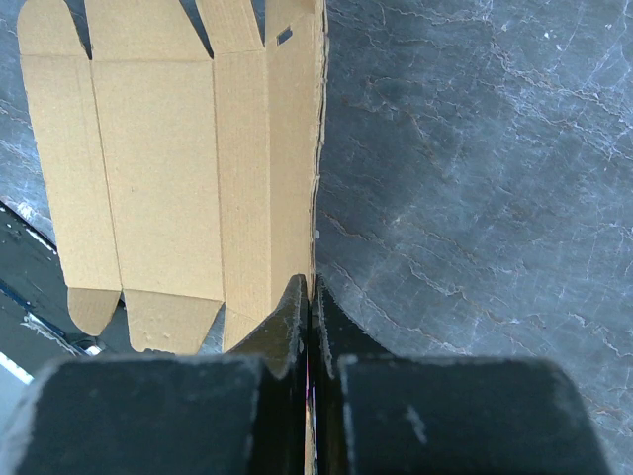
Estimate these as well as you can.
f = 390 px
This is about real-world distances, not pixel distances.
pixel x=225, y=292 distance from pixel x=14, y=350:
20.8cm
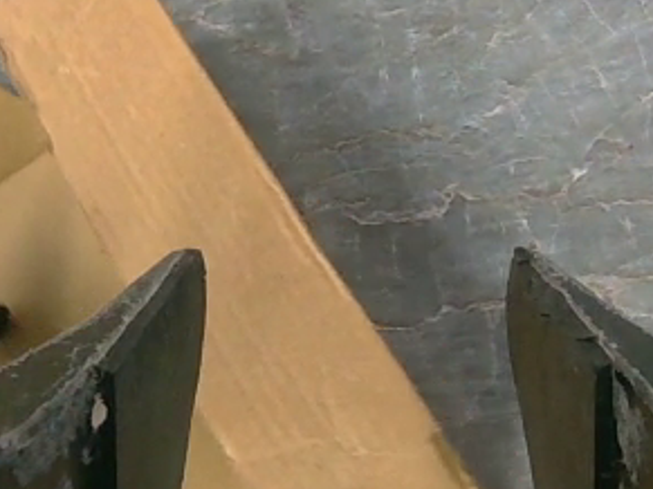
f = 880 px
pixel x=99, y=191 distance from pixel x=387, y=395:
9.4cm
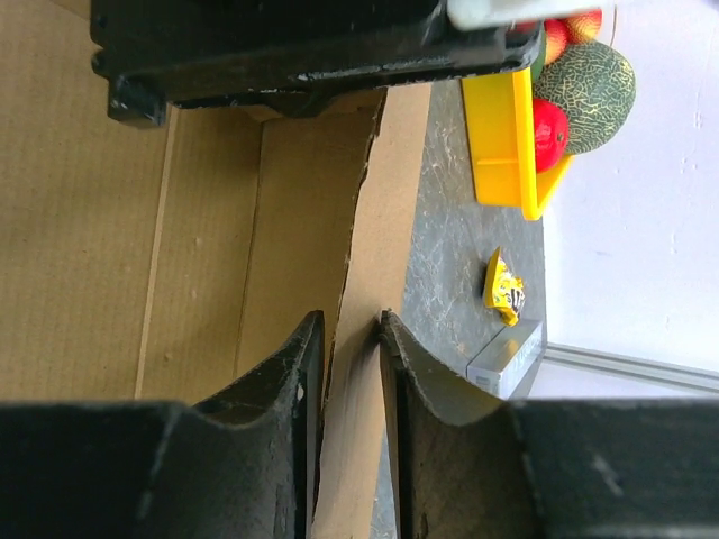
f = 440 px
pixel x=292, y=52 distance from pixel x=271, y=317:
14.4cm
